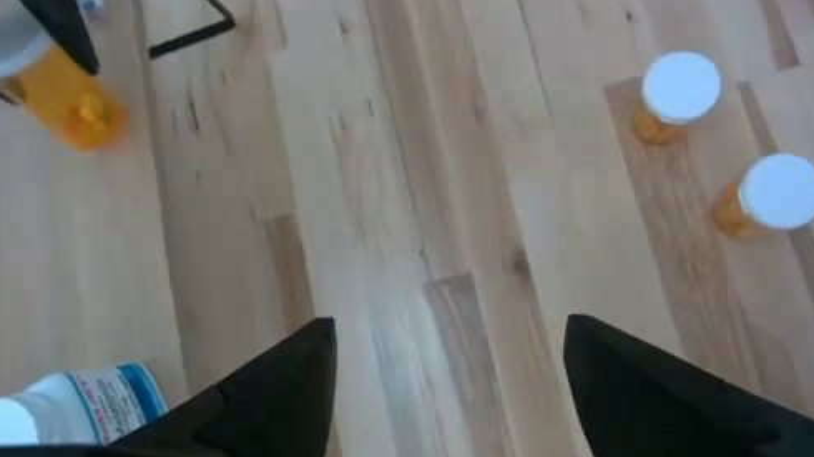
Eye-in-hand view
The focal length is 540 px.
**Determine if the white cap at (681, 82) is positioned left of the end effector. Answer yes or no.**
No.

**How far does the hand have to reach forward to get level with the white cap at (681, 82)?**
25.9 cm.

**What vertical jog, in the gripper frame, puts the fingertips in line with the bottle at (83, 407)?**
9.3 cm down.

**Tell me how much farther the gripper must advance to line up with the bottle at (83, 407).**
10.4 cm.

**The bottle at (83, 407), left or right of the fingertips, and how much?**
15.3 cm to the left.

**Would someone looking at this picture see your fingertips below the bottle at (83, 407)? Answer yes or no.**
No.

